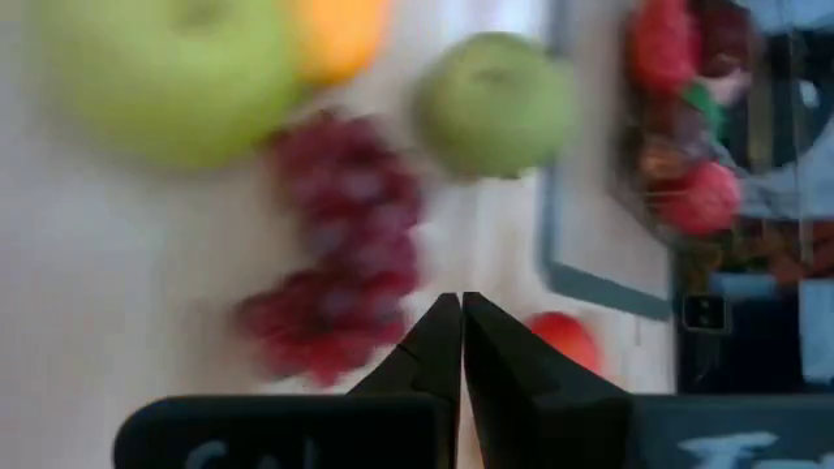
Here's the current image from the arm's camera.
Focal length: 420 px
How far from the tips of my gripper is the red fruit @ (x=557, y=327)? 0.177 m
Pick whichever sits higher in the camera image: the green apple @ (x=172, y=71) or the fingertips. the green apple @ (x=172, y=71)
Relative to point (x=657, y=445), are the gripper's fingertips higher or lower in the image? higher
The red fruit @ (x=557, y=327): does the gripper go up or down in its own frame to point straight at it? down
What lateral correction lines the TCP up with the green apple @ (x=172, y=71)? 0.075 m to the left
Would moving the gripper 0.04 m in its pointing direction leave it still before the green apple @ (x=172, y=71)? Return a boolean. false
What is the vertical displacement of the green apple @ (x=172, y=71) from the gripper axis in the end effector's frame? 0.059 m up
